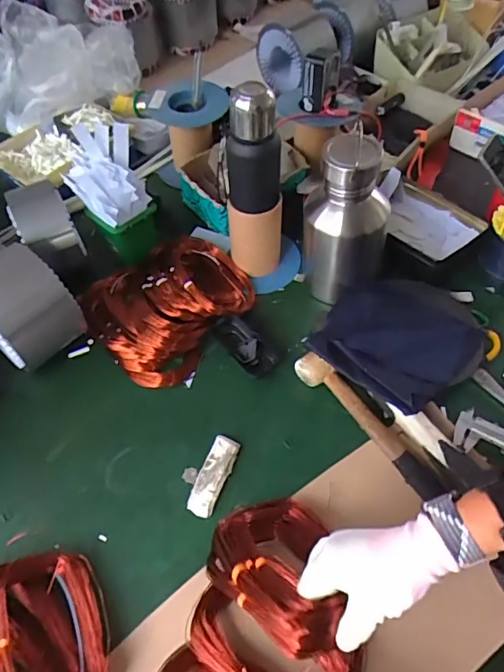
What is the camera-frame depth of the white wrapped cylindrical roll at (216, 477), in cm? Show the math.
Edges: (230, 438), (195, 515)
Physical size parallel to the image plane ≈ 10.7 cm
Size in the image = √((230 - 195)² + (515 - 438)²) = 85 px
Focal length ≈ 500 px
Distance = focal length · physical size / size in the image = 500 · 10.7 / 85 = 62.9 cm
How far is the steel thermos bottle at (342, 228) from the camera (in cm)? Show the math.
Edges: (336, 134), (335, 302)
Physical size parallel to the image plane ≈ 24.4 cm
Size in the image = √((336 - 335)² + (302 - 134)²) = 168 px
Distance = focal length · physical size / size in the image = 500 · 24.4 / 168 = 72.6 cm
